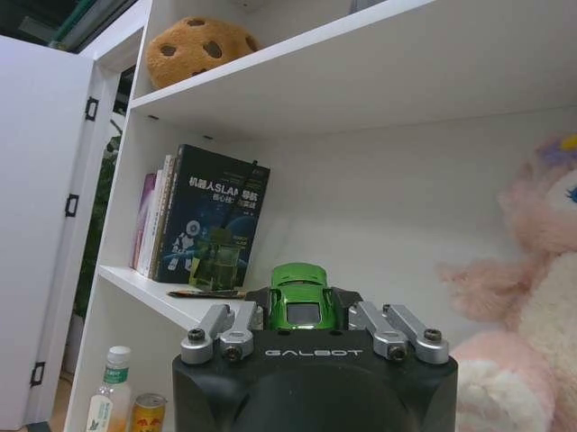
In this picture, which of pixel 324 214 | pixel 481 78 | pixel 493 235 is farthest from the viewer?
pixel 324 214

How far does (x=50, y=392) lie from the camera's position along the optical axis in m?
1.874

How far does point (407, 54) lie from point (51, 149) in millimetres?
1935

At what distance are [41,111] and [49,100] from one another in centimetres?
6.5

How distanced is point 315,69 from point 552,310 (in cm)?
33.8

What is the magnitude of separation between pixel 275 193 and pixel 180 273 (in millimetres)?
243

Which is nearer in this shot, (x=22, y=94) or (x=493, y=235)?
(x=493, y=235)

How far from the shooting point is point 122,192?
29.01 inches

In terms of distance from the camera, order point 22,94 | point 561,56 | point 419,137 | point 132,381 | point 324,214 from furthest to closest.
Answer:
point 22,94
point 132,381
point 324,214
point 419,137
point 561,56

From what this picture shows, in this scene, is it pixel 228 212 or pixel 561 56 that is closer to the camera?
pixel 561 56

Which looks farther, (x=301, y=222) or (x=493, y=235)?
(x=301, y=222)

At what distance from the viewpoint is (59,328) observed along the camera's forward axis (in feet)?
6.219

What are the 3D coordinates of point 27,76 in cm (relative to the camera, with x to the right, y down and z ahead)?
(-123.8, -69.2, 169.1)

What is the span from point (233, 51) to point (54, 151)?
150.7 cm

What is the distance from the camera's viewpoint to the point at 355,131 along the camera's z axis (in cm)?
60.6

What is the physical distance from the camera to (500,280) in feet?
1.029

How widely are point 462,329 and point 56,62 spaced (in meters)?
2.097

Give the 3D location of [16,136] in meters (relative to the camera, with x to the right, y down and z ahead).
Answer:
(-1.300, -0.404, 1.703)

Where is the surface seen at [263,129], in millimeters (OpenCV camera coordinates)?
(-40, -178, 698)

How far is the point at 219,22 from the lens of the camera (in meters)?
0.734

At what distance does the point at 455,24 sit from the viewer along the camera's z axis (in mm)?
299

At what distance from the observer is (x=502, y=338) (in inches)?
10.77

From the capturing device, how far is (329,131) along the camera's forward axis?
2.101ft
